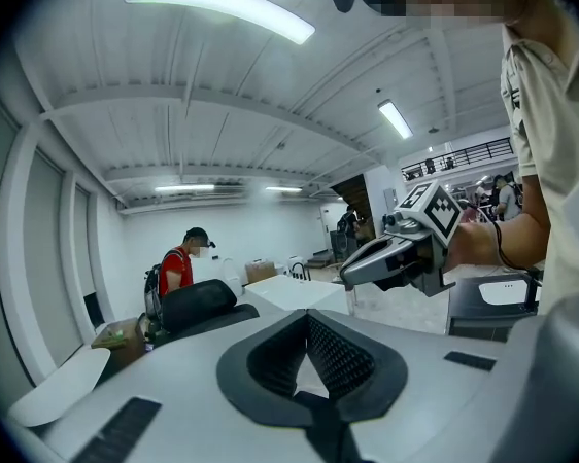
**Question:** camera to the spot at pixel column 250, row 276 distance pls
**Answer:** about 14.0 ft

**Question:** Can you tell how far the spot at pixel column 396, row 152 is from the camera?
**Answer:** about 9.7 ft

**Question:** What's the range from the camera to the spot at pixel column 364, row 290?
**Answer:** about 8.2 ft

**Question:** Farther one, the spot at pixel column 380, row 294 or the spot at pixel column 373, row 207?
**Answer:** the spot at pixel column 373, row 207

